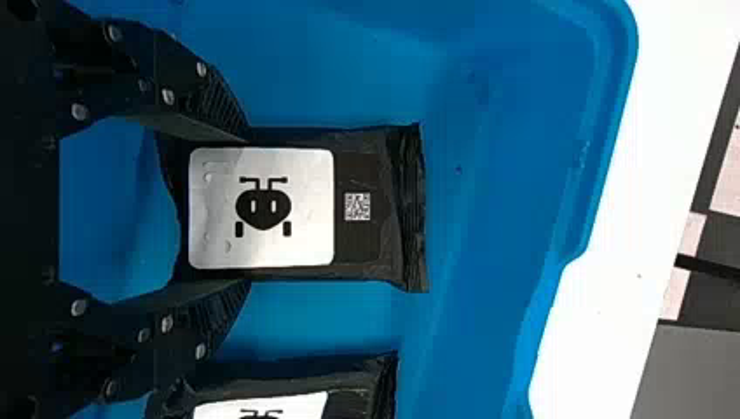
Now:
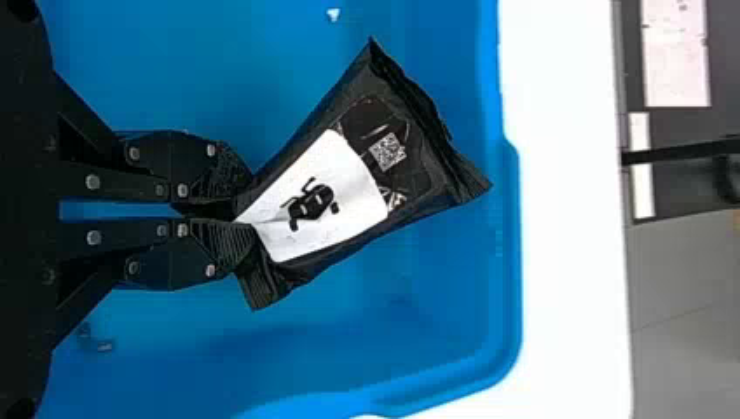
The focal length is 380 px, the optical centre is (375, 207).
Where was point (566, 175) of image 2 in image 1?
[584, 373]
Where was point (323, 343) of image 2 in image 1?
out of view
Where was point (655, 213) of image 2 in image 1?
[679, 318]
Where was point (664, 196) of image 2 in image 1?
[695, 304]
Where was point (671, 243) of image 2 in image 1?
[686, 352]
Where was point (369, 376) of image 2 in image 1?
out of view
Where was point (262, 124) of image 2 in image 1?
[303, 294]
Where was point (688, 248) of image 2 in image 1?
[703, 363]
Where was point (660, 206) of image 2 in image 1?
[687, 313]
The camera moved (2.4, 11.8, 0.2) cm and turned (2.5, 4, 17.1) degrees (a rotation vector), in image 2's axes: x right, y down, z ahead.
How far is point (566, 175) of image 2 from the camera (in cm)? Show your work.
Match in image 1: (584, 373)
Lens distortion: small
With the camera's turn undone = (584, 373) rotated by (-2.5, -4, -17.1) degrees = (594, 322)
Parallax in y = 322 - 175 = 147 px
Pixels from centre = 322 - 207 = 115 px
Depth = (focal length · move down - pixels from centre · move ahead) / parallax = (380 · 11.8 - 115 · 0.2) / 147 = (4484 - 23) / 147 = 4461 / 147 = 30.3 cm
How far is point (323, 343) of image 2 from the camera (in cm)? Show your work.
Match in image 1: out of view, so can't triangulate
Depth ≈ 20.5 cm
